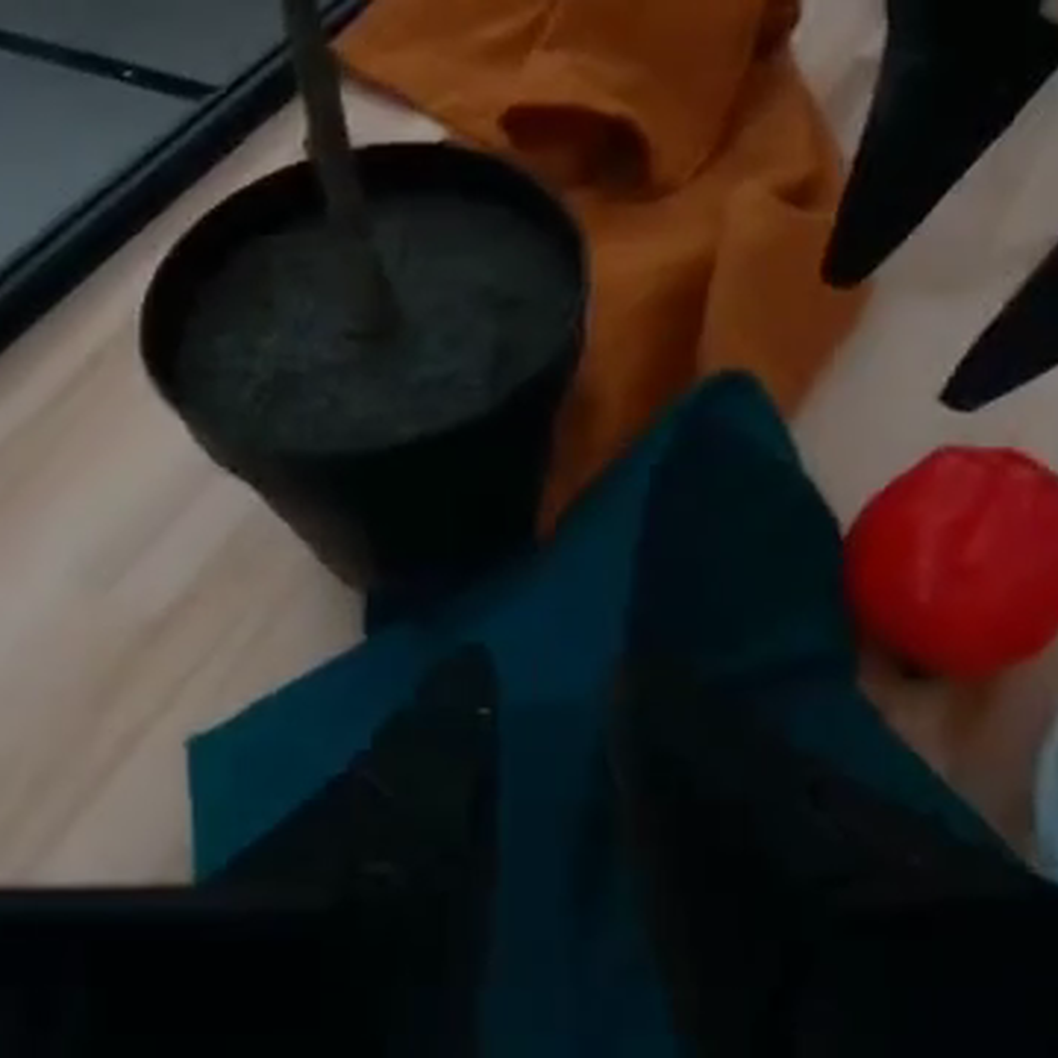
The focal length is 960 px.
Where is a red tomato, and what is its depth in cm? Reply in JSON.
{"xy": [968, 530], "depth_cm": 23.9}
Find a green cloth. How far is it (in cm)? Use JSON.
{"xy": [733, 559], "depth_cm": 26.8}
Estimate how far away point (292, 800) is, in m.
0.245
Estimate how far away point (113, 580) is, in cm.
32.9
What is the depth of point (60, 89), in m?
2.349
